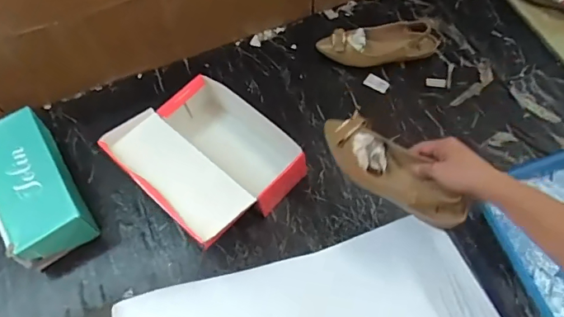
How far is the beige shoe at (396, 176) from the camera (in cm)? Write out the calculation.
Opposite edges: (325, 121), (458, 225)
Real span parallel to the image plane ≈ 26.0 cm
Apparent span = √((458 − 325)² + (225 − 121)²) = 169 px
Focal length ≈ 470 px
Distance from the camera = focal length × real span ÷ apparent span = 470 × 26.0 ÷ 169 = 72.3 cm
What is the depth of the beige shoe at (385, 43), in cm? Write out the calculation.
Opposite edges: (320, 52), (439, 37)
Real span parallel to the image plane ≈ 26.8 cm
Apparent span = √((439 − 320)² + (52 − 37)²) = 120 px
Distance from the camera = focal length × real span ÷ apparent span = 470 × 26.8 ÷ 120 = 105.0 cm
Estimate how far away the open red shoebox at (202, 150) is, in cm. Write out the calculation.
Opposite edges: (159, 107), (268, 214)
Real span parallel to the image plane ≈ 29.1 cm
Apparent span = √((268 − 159)² + (214 − 107)²) = 153 px
Distance from the camera = focal length × real span ÷ apparent span = 470 × 29.1 ÷ 153 = 89.4 cm
